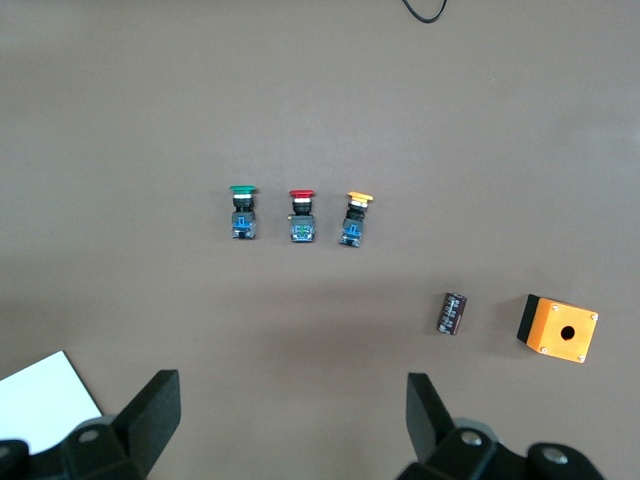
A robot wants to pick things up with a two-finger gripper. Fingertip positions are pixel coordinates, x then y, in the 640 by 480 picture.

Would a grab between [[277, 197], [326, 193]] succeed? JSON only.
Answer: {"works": true}

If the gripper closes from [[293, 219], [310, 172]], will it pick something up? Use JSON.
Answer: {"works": false, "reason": "finger_hits_object"}

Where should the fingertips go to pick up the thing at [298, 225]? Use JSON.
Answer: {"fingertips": [[284, 215], [320, 215]]}

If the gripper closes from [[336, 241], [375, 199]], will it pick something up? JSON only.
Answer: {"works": true}

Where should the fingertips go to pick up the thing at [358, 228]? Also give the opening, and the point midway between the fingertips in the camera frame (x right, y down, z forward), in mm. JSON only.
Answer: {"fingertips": [[337, 216], [368, 222]], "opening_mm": 48, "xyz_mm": [47, -34, 601]}

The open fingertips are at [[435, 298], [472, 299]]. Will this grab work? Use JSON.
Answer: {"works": true}

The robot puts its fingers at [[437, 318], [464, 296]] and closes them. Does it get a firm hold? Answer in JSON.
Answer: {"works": false, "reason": "finger_hits_object"}

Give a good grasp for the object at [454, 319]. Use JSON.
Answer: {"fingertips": [[433, 305], [468, 310]]}

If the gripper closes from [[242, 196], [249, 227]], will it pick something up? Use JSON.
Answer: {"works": false, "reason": "too_narrow"}

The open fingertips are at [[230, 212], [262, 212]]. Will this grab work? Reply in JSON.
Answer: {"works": true}

